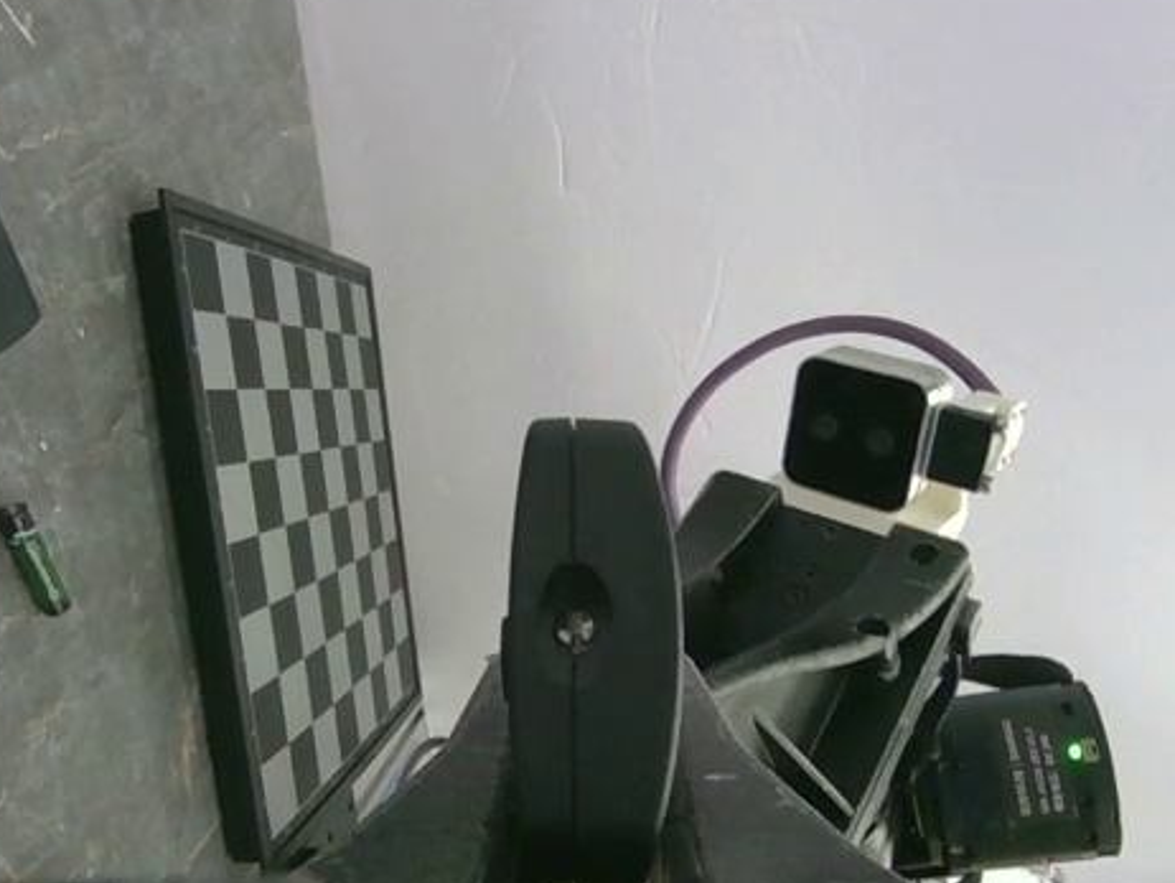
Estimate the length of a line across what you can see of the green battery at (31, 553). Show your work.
Physical size ≈ 4.2 cm
Edges: (8, 507), (60, 611)
Apparent size = √((60 - 8)² + (611 - 507)²) = 116 px
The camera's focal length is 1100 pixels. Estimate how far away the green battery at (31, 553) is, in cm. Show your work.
Distance = focal length × physical size / apparent size = 1100 × 4.2 / 116 = 39.8 cm
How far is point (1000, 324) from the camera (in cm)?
79.5
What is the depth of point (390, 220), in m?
0.789
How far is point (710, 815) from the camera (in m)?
0.090
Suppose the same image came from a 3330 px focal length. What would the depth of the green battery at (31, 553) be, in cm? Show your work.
Distance = focal length × physical size / apparent size = 3330 × 4.2 / 116 = 120.6 cm
